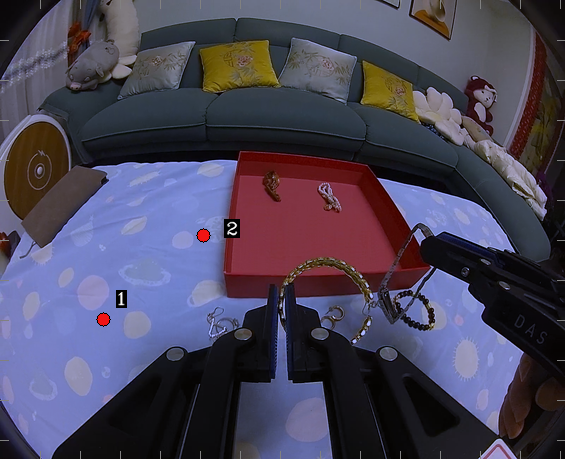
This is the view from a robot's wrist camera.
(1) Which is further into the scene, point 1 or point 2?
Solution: point 2
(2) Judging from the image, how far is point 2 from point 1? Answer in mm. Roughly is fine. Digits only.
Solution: 171
